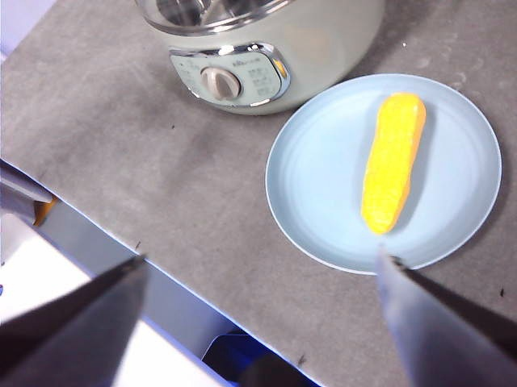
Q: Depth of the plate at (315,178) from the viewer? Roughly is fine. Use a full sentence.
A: From the look of it, the plate is 36cm from the camera.
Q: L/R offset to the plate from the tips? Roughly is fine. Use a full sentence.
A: Centering the tool tip on the plate calls for a sideways translation of 5cm to the right.
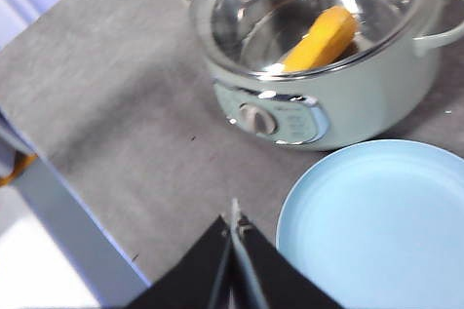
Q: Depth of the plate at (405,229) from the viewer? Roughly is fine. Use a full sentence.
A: From the look of it, the plate at (405,229) is 40cm from the camera.
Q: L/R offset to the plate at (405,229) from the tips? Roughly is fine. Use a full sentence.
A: Centering the tool tip on the plate at (405,229) calls for a sideways translation of 16cm to the right.
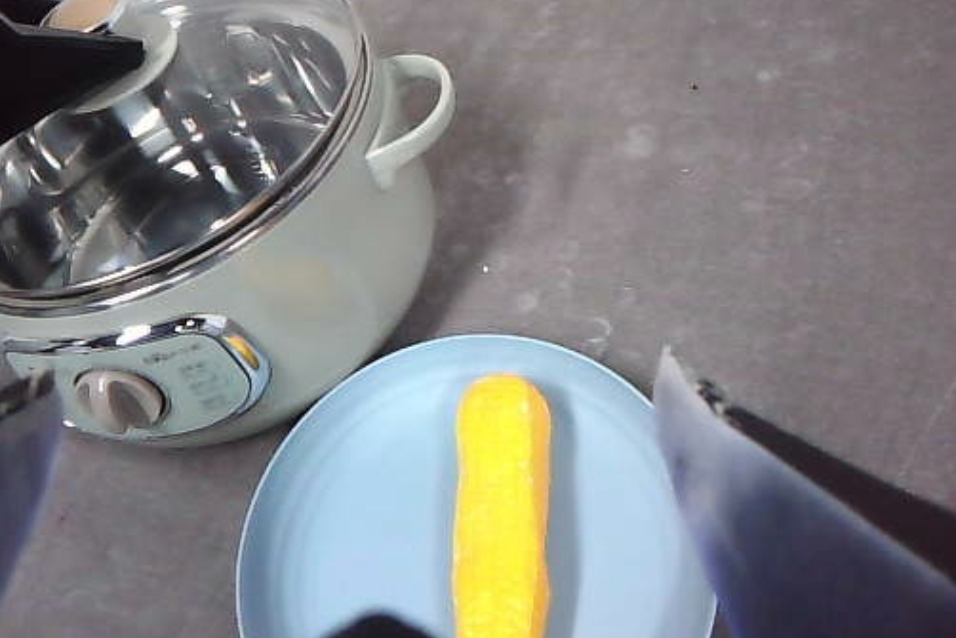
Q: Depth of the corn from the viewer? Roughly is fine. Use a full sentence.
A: From the look of it, the corn is 34cm from the camera.
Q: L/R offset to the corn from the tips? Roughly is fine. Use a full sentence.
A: Centering the tool tip on the corn calls for a sideways translation of 5cm to the right.
